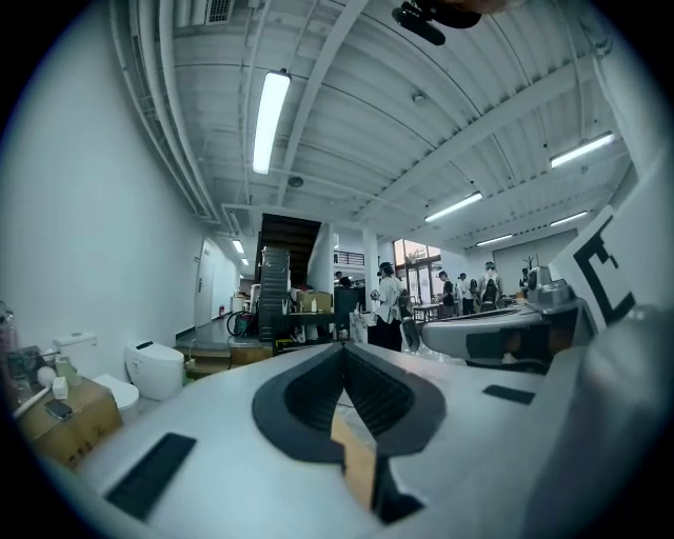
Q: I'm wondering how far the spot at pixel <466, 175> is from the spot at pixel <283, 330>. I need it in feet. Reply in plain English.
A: Straight-line distance, the spot at pixel <283, 330> to the spot at pixel <466, 175>: 13.2 feet.
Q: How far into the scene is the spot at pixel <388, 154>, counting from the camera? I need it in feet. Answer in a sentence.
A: The camera depth at the spot at pixel <388, 154> is 5.9 feet.
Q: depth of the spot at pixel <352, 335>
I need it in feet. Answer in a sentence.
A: The camera depth at the spot at pixel <352, 335> is 9.0 feet.
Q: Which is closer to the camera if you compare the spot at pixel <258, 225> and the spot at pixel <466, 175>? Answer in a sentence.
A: Out of the spot at pixel <258, 225> and the spot at pixel <466, 175>, closest to the camera is the spot at pixel <466, 175>.
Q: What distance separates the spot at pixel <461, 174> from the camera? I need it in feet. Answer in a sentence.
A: The camera is separated from the spot at pixel <461, 174> by 6.4 feet.
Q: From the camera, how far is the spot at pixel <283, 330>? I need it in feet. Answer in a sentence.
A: The spot at pixel <283, 330> has a depth from the camera of 8.6 feet.
